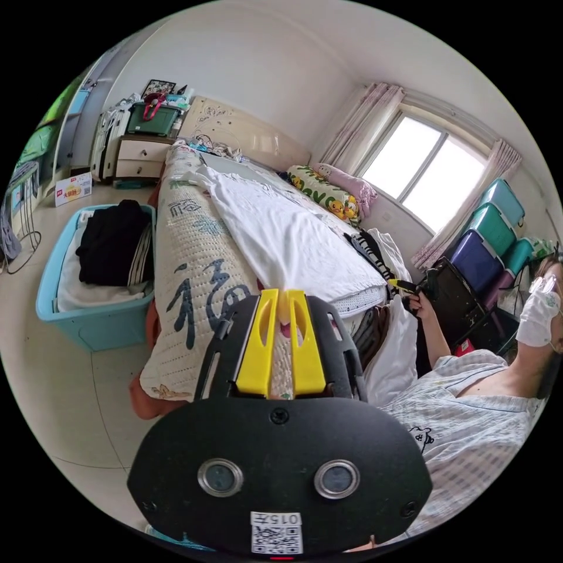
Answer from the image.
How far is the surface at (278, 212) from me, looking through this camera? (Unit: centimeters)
Approximately 70.3 cm.
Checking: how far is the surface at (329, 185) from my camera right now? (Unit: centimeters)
Depth: 222.7 cm.
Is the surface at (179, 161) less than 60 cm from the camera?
No.
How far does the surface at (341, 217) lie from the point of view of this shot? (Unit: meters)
2.266 m, roughly.
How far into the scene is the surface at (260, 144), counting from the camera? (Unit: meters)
I'd say 2.455 m.
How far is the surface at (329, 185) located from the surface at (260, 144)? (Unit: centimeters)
They're about 167.3 cm apart.
